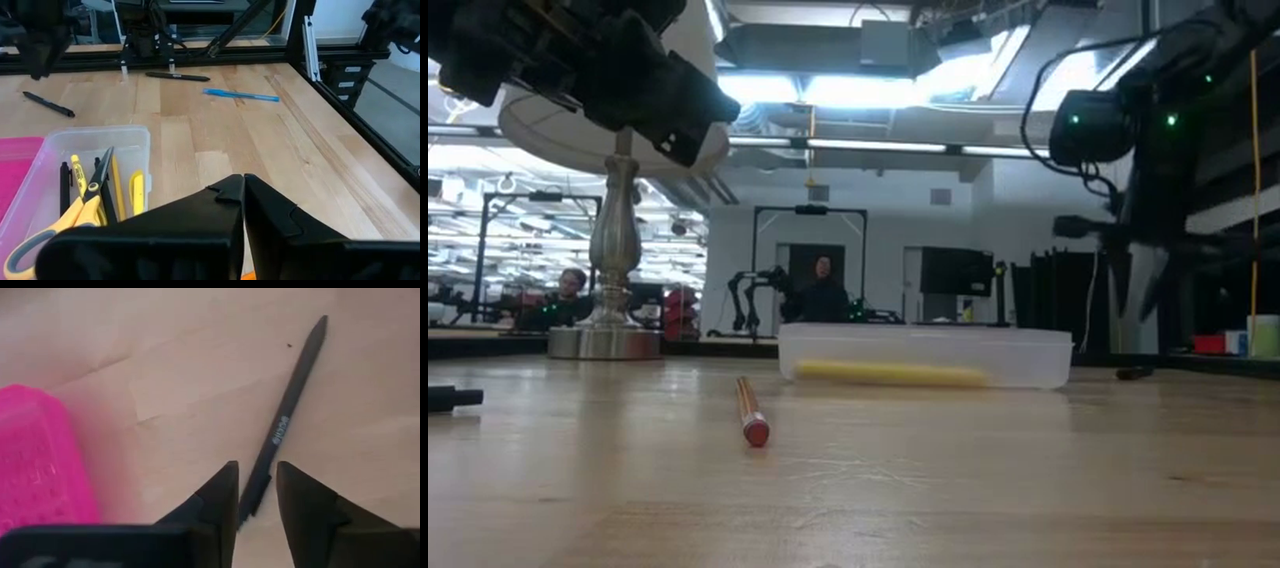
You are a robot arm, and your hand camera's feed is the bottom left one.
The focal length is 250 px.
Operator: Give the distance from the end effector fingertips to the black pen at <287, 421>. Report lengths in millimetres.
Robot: My estimate: 61 millimetres.
